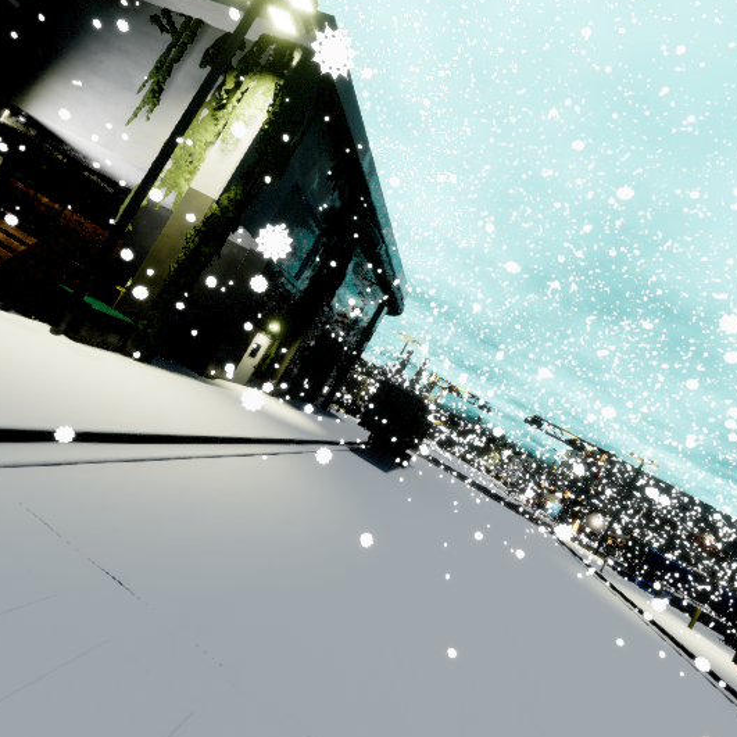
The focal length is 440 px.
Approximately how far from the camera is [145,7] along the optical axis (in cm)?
1446

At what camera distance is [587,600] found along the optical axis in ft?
54.7

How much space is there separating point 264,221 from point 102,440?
1093 cm

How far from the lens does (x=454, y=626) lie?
7.17 meters

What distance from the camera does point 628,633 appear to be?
1470 centimetres

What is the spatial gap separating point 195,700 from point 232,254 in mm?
15764

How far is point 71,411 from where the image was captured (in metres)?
6.31

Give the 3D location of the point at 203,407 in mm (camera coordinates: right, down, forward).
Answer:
(-4181, 989, 11234)

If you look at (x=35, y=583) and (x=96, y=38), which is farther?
(x=96, y=38)

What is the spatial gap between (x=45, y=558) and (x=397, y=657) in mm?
3915

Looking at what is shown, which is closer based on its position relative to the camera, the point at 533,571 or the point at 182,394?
the point at 182,394

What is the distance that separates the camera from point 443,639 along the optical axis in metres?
6.49

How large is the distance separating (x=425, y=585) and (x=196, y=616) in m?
5.34

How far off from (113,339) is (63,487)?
759 cm

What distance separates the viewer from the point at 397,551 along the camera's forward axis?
941cm

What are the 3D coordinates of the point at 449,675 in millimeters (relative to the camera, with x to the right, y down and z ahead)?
(1010, 3850, 5564)

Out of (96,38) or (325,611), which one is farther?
(96,38)

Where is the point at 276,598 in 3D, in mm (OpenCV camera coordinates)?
(-1045, 2631, 5059)

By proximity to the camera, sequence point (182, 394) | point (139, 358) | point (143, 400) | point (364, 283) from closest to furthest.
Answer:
1. point (143, 400)
2. point (182, 394)
3. point (139, 358)
4. point (364, 283)

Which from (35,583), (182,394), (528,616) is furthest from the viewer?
(182,394)

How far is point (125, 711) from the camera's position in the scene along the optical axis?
9.31 feet

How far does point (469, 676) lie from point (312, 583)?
238 cm

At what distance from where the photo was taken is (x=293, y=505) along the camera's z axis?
8.58m
